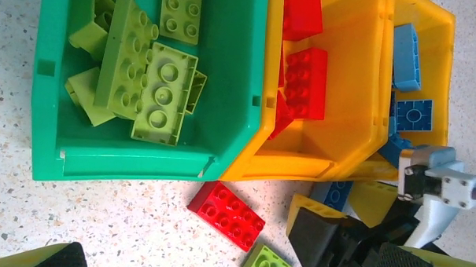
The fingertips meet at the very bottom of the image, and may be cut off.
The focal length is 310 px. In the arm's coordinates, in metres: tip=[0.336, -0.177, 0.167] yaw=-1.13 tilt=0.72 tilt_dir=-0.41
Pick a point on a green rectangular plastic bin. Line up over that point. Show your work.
Green rectangular plastic bin: pixel (46, 118)
Going straight down, the gripper lands at: (116, 190)
Offset right in the picture ≈ -0.046 m
Offset up in the picture ≈ 0.047 m
Picture right, in the arm's axes = (cos(yaw), sin(yaw)) = (cos(-1.13), sin(-1.13)) = (0.427, -0.904)
Picture up, in the arm's axes = (-sin(yaw), cos(yaw)) = (0.904, 0.427)
Move = offset right × picture right + offset up × picture up = -0.046 × (0.427, -0.904) + 0.047 × (0.904, 0.427) = (0.023, 0.062) m
Target = tip + move = (0.336, -0.177) + (0.023, 0.062) = (0.359, -0.115) m
Length of the move = √(0.023² + 0.062²) = 0.066 m
Lined up to begin with (within 0.02 m)? 0.066 ≥ 0.02, so no
